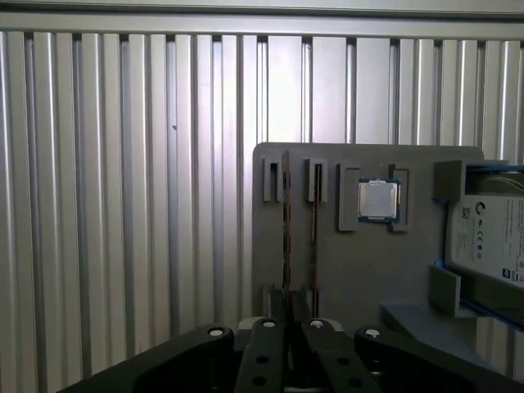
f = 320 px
Determine the physical width of the square processor chip. (Unit: inches) Return JSON. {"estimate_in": 1.3}
